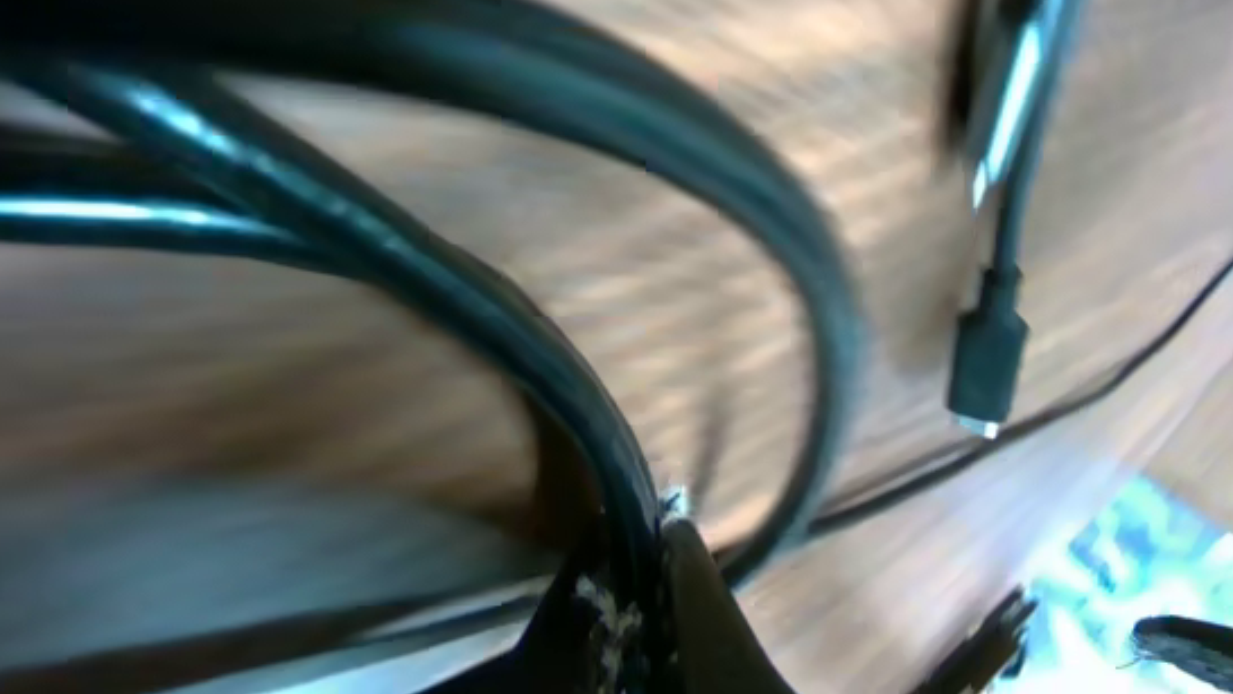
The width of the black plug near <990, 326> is one centimetre.
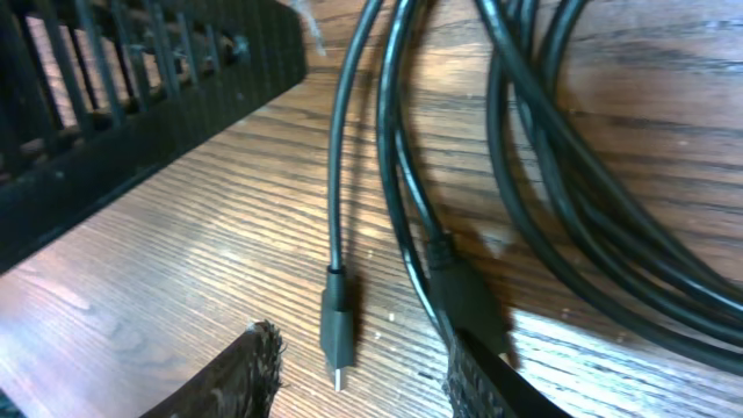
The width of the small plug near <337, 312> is one centimetre.
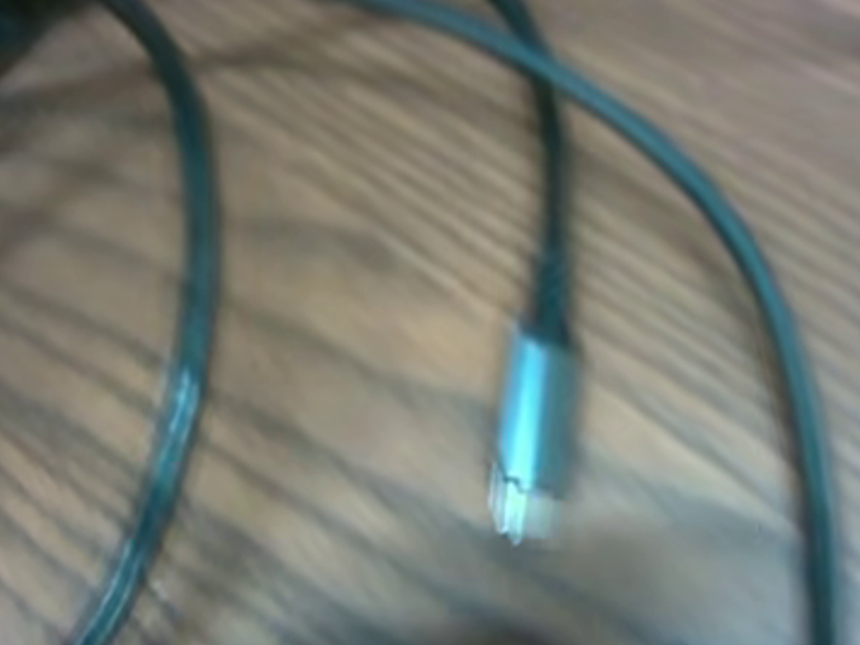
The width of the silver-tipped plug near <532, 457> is one centimetre.
